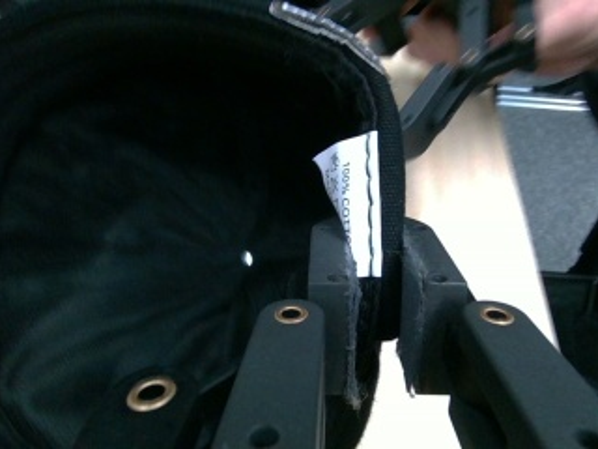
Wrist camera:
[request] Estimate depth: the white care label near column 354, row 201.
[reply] About 3.6 in.
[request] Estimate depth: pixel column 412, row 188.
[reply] About 10.0 in.
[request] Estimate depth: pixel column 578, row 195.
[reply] About 40.7 in.
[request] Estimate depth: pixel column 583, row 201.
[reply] About 40.3 in.
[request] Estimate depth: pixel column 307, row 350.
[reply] About 2.4 in.
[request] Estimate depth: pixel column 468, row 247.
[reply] About 9.0 in.
